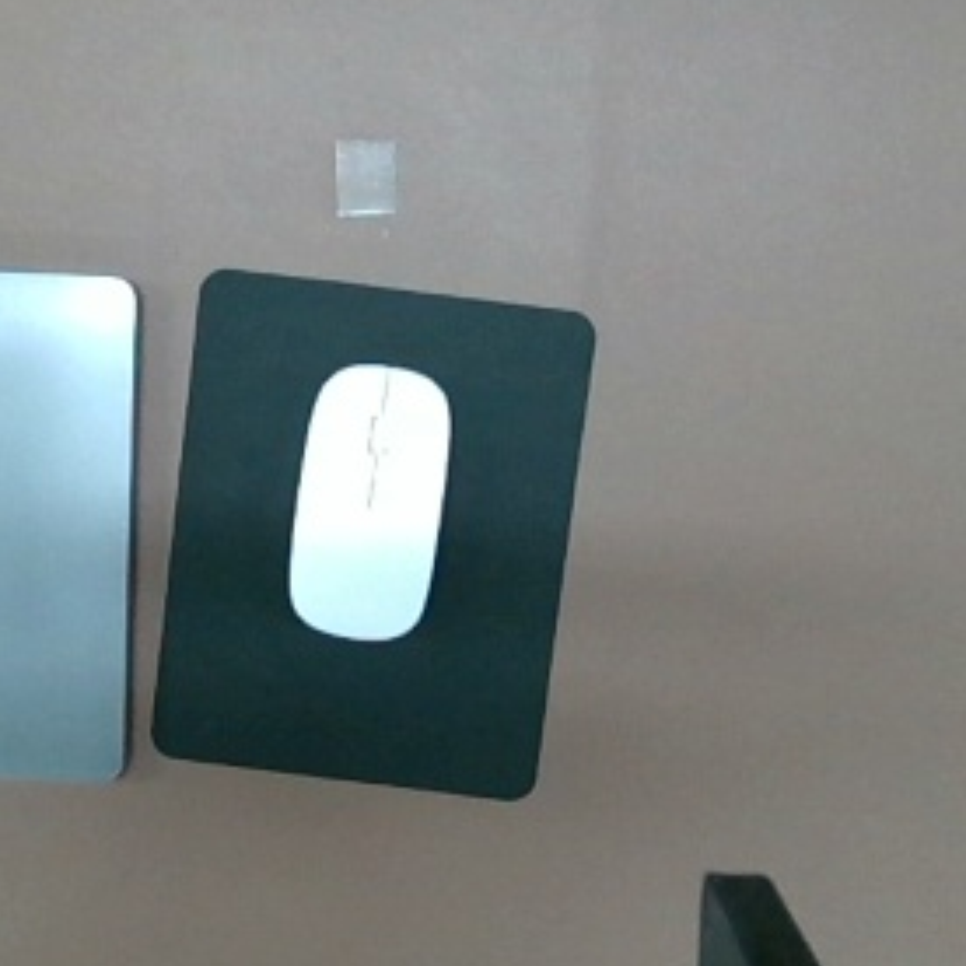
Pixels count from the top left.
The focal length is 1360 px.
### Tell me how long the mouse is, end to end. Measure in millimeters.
116 mm.

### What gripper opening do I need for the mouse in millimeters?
58 mm.

